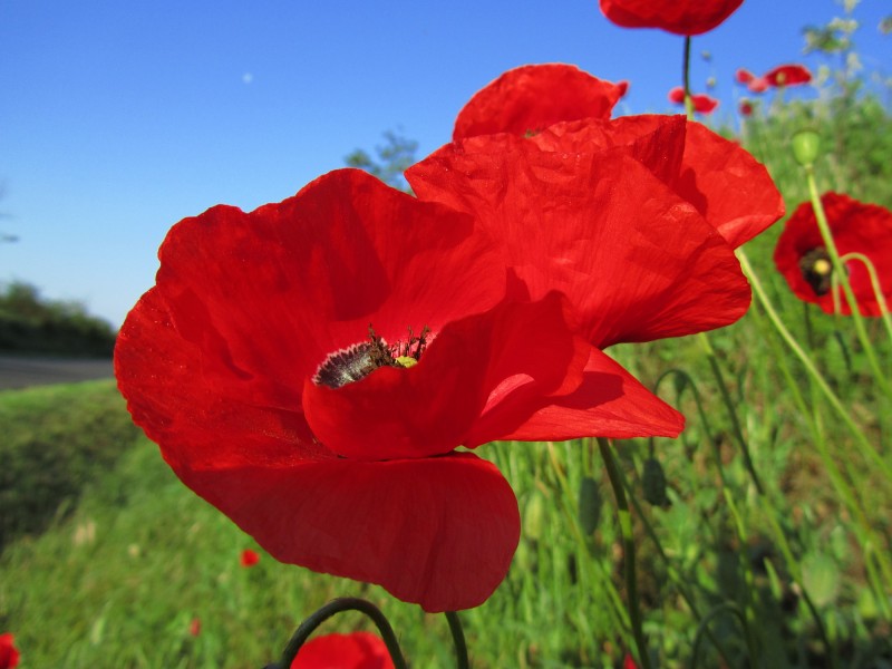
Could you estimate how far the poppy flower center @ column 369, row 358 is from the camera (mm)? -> That's 152 mm.
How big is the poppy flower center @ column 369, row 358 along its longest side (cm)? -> close to 2.0 cm
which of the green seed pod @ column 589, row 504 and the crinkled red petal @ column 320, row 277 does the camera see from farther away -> My answer is the green seed pod.
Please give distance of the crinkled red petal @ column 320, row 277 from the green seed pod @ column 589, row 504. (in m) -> Looks like 0.109 m.
